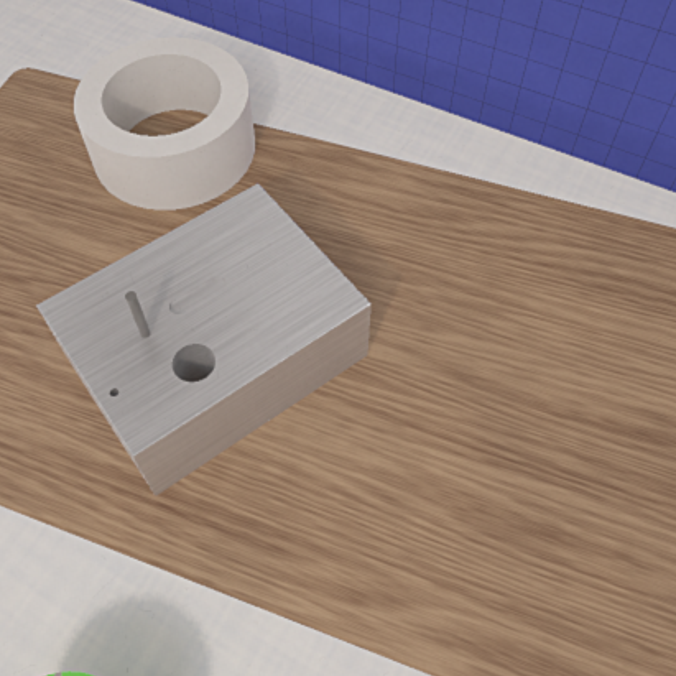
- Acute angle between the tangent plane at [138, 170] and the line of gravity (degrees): 0
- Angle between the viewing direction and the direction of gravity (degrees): 31
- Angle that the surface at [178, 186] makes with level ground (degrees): 90
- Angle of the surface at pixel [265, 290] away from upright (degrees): 90
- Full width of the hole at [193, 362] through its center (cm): 2.1
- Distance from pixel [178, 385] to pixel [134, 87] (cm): 24.7
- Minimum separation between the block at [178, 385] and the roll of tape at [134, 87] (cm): 4.9
